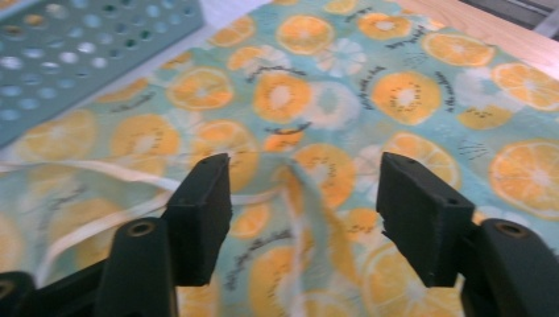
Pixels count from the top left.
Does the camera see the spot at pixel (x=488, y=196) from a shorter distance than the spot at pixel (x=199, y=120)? Yes
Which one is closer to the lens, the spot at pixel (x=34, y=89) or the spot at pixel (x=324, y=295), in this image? The spot at pixel (x=324, y=295)
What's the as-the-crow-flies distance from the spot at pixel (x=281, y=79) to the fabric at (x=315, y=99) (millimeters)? Approx. 34 mm
